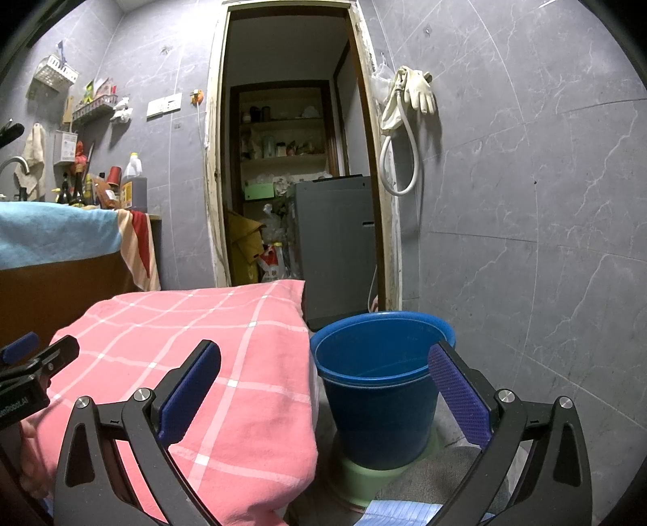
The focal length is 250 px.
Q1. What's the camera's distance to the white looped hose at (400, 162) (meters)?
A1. Approx. 0.928 m.

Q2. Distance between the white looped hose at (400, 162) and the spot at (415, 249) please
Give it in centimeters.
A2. Approx. 37.3 cm.

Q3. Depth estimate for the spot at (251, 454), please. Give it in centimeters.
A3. Approx. 15.1 cm.

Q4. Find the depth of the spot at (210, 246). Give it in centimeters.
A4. Approx. 88.7 cm.

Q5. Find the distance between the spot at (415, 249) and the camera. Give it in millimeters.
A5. Approx. 1011 mm.

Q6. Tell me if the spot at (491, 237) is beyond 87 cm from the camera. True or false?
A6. False.

